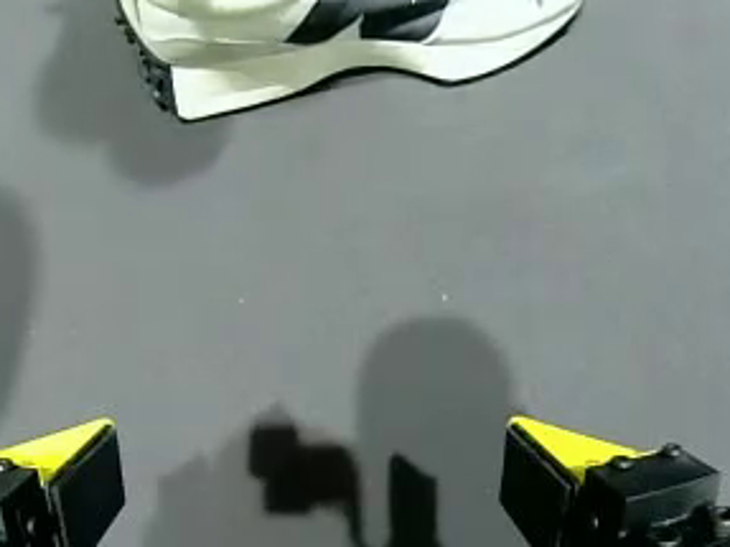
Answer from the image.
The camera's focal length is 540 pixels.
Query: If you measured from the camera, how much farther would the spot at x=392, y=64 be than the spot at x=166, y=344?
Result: Estimated 3.9 cm.
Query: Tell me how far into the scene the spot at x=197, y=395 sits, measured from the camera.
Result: I'd estimate 24.5 cm.
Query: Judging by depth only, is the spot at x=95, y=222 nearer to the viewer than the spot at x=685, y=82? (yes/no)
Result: Yes
